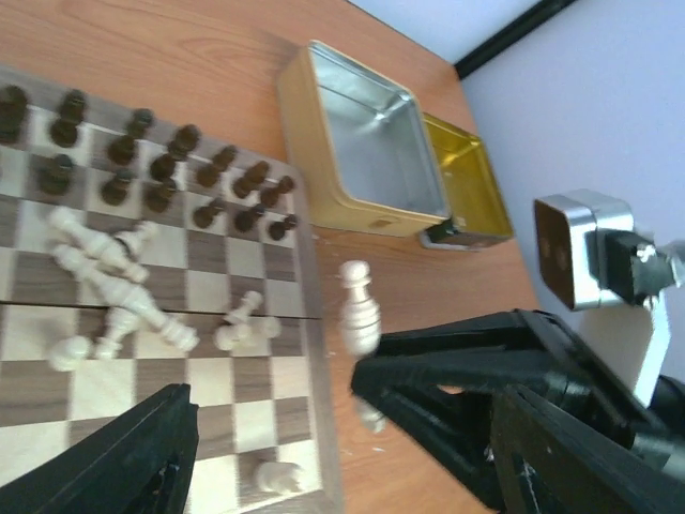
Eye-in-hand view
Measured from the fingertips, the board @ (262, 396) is 0.20 m away.
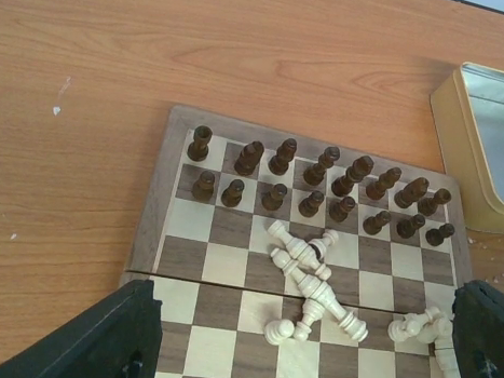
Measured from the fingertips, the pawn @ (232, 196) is 0.23 m away.
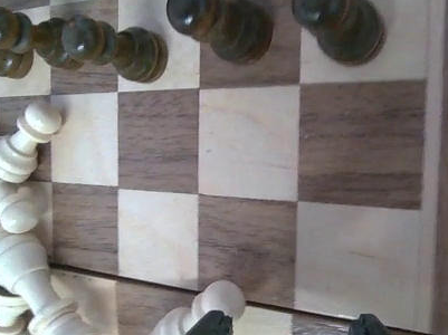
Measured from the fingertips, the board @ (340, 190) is 0.03 m away.
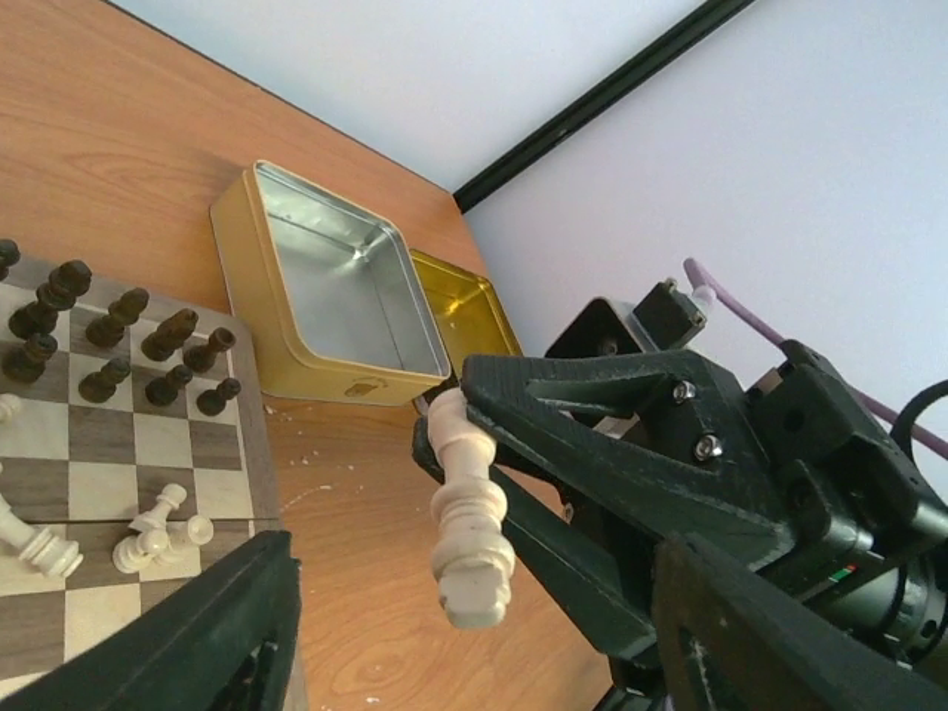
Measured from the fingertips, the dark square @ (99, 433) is 0.26 m away.
